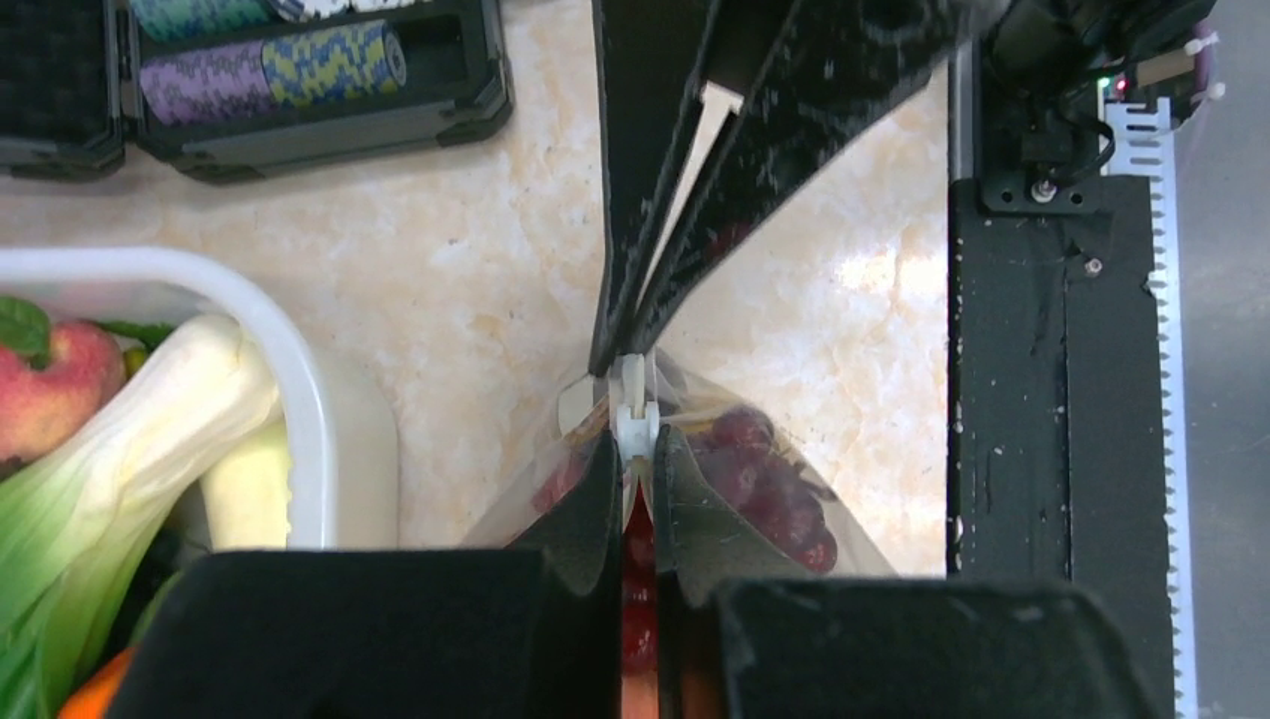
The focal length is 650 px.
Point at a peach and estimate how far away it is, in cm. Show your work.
Pixel: (54, 396)
Opposite edges: (62, 322), (62, 442)
Apparent span = 442 − 322 = 120 px
Real span ≈ 5.8 cm
Depth = focal length × real span ÷ apparent span = 650 × 5.8 ÷ 120 = 31.4 cm
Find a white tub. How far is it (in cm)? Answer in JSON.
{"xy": [113, 283], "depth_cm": 26.2}
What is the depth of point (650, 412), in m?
0.14
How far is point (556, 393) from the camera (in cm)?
38.7
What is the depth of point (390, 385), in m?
0.39
